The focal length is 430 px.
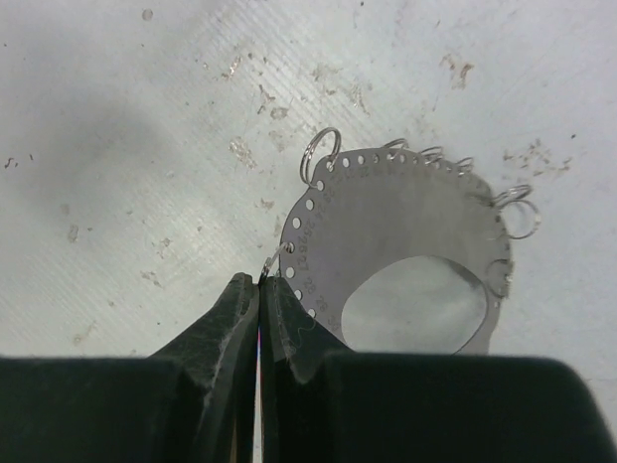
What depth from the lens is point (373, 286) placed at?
27.5cm

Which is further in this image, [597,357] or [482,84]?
[597,357]

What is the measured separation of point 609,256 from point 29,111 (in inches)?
14.44

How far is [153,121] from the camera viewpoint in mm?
259

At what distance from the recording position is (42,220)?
0.266 m

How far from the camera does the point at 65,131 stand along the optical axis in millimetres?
259

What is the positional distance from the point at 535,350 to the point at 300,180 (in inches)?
7.00

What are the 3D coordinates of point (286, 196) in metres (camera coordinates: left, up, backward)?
(0.014, 0.022, -0.265)

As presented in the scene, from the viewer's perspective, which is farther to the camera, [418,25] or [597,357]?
[597,357]

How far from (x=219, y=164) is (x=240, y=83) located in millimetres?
50

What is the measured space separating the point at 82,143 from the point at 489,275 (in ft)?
0.868

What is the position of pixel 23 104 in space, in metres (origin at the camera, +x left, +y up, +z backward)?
(0.182, 0.081, -0.257)

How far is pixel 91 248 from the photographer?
0.269m

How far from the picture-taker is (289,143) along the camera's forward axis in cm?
26.1

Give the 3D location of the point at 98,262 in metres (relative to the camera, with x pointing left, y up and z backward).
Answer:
(0.137, -0.021, -0.270)

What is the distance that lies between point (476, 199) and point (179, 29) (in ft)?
0.671

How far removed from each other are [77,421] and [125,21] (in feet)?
0.918

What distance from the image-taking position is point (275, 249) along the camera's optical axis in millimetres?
269

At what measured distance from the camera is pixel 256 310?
0.108 meters

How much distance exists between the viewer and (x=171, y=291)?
0.272 meters
